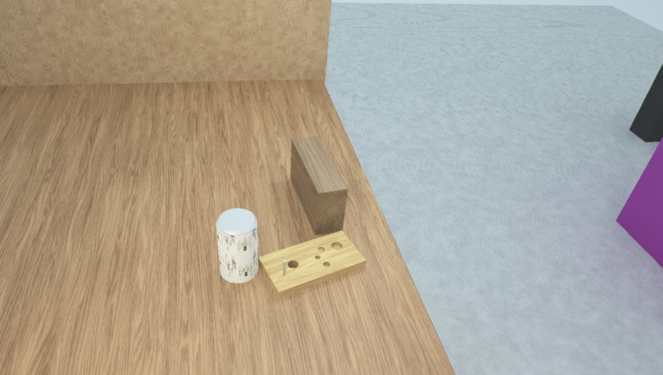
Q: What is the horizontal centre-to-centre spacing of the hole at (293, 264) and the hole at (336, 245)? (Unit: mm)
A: 95 mm
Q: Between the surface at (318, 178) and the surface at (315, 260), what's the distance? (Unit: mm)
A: 157 mm
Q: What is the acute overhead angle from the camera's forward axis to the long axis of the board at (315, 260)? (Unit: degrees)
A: 58 degrees
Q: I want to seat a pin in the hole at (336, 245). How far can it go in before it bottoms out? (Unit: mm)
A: 8 mm
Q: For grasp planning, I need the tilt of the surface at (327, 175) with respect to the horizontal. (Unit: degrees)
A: 0 degrees
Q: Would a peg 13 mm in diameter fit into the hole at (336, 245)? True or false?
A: true
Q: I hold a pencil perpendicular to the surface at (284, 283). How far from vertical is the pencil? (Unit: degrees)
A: 0 degrees
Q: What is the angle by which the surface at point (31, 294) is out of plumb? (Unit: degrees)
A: 90 degrees
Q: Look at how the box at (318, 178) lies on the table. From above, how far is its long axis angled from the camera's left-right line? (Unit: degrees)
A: 72 degrees
